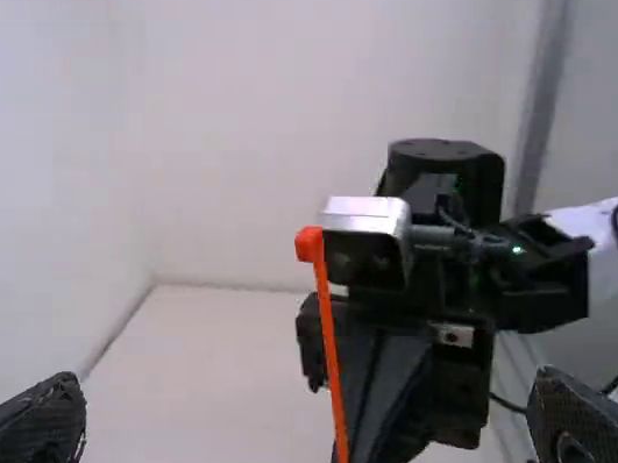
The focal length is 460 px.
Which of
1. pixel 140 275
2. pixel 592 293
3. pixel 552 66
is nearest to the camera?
pixel 592 293

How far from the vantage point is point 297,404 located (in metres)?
0.729

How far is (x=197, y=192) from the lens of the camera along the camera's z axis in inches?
38.25

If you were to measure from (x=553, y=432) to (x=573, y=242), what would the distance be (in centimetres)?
25.7

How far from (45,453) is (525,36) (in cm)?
91.6

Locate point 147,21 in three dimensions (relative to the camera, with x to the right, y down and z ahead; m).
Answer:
(-0.303, -0.394, 0.840)

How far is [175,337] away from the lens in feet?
2.895

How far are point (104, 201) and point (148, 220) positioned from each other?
0.168m

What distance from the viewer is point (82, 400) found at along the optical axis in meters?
0.095

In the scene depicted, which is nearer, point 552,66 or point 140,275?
point 552,66

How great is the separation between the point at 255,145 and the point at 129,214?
0.987 feet

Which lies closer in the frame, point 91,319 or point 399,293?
point 399,293

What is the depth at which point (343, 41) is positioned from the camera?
2.702 ft

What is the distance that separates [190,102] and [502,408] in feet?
2.534

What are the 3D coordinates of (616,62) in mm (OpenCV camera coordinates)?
(525, -290, 773)

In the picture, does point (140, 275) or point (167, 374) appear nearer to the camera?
point (167, 374)

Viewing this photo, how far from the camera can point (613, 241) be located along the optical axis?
0.992ft

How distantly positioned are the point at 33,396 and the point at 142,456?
2.134 feet

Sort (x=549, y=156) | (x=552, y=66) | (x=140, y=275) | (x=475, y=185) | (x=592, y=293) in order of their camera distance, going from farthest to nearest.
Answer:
(x=140, y=275), (x=549, y=156), (x=552, y=66), (x=592, y=293), (x=475, y=185)

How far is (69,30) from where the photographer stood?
0.710 metres

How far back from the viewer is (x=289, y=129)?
0.897 meters

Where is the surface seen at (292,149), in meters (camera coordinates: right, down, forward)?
(-0.033, -0.165, 0.914)

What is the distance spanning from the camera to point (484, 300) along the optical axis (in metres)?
0.289
